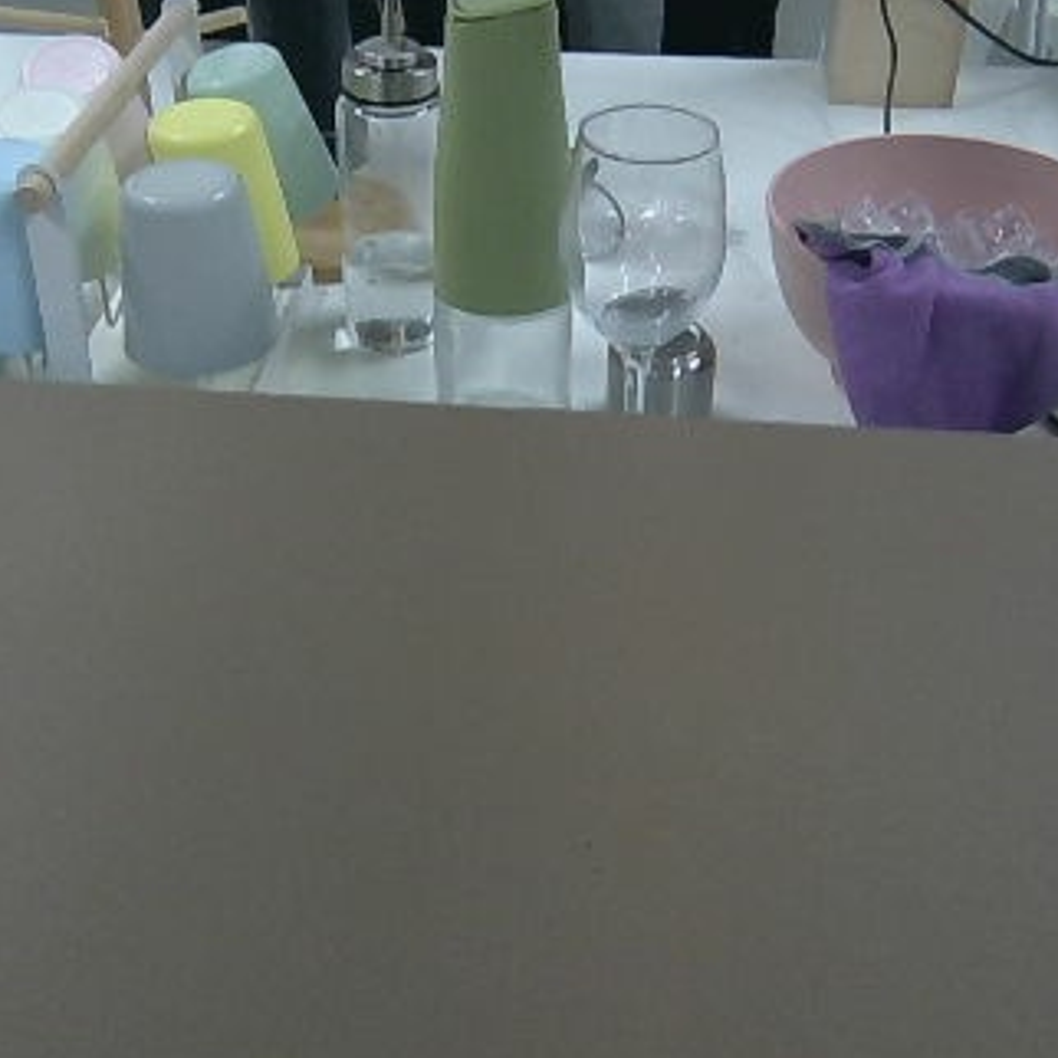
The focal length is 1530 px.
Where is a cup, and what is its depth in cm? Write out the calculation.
Pixel: (202, 313)
Edge pixels: (126, 272), (263, 265)
Size in pixels = √((263 − 126)² + (272 − 265)²) = 137 px
Physical size ≈ 6.3 cm
Distance from the camera = focal length × physical size / size in pixels = 1530 × 6.3 / 137 = 70.4 cm
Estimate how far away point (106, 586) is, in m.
0.556
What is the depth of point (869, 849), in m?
0.458
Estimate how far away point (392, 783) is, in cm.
47.9
